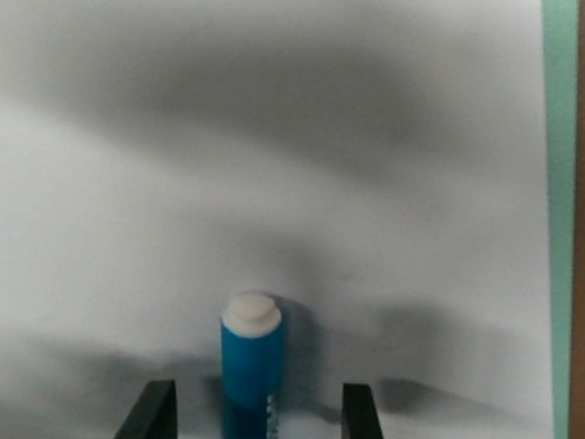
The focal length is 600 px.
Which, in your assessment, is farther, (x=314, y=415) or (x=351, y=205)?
(x=314, y=415)

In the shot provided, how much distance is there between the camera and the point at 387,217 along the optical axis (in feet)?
0.494

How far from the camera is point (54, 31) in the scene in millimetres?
138

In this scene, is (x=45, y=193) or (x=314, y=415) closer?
(x=45, y=193)

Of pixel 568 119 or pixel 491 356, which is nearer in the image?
pixel 568 119

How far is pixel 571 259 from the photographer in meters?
0.154

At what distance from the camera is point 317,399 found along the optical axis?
0.170m

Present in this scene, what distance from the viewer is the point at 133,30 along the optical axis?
137 millimetres

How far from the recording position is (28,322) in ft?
0.544

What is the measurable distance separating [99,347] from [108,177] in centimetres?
5.0

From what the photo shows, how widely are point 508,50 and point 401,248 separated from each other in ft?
0.179

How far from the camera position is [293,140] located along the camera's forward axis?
0.474ft

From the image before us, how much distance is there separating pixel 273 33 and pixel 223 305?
7.2 cm

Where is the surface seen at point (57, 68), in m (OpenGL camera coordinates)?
(-0.056, 0.036, -0.141)

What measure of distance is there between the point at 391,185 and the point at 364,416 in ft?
0.181

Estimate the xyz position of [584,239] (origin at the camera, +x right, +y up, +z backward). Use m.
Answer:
(0.075, -0.005, -0.152)

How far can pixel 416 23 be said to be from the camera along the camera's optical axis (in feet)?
0.439

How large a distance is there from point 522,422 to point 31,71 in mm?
162

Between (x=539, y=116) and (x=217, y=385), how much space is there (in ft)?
0.365

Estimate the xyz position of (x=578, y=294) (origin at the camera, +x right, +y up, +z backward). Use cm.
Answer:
(7.6, -2.0, -15.8)

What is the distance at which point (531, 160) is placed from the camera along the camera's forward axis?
0.144 meters
